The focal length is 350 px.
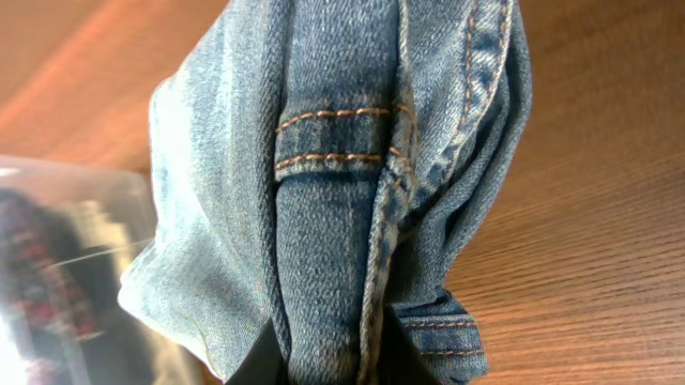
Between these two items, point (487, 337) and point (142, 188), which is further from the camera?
point (142, 188)

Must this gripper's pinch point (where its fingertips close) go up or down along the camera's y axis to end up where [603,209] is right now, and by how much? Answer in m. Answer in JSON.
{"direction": "up", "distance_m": 0.025}

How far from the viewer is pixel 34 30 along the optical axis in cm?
37.9

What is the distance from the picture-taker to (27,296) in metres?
0.217

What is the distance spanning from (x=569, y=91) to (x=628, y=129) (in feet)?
0.114

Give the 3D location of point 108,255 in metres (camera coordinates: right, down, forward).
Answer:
(-0.185, 0.051, 0.277)

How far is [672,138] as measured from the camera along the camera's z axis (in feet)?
0.567

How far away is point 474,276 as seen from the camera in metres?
0.213

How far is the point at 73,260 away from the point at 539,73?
1.094 ft

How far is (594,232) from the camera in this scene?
18.8 cm

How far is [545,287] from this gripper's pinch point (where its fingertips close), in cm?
15.9

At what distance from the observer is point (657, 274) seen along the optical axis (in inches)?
7.00

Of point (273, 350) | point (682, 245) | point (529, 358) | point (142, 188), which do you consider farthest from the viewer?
point (142, 188)

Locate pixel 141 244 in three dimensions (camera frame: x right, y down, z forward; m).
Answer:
(-0.175, 0.047, 0.307)

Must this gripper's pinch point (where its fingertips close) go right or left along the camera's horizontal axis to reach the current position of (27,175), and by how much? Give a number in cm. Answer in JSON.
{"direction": "left", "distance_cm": 22.2}

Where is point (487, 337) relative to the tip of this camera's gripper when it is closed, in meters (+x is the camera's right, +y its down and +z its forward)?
(0.091, 0.055, 0.118)

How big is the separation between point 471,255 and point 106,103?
14.26 inches

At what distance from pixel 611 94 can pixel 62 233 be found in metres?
0.362

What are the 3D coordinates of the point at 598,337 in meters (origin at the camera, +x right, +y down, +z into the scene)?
(0.142, 0.080, 0.188)

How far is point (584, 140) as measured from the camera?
0.616 ft

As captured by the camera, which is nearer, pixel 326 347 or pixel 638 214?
pixel 326 347

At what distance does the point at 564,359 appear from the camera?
19.6 centimetres

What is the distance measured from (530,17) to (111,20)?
0.364 metres

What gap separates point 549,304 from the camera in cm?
19.8

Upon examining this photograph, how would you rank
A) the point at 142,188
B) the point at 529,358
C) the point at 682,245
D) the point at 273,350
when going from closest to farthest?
1. the point at 273,350
2. the point at 682,245
3. the point at 529,358
4. the point at 142,188

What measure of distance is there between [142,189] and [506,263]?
31.2 cm

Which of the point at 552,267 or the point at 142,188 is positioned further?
the point at 142,188
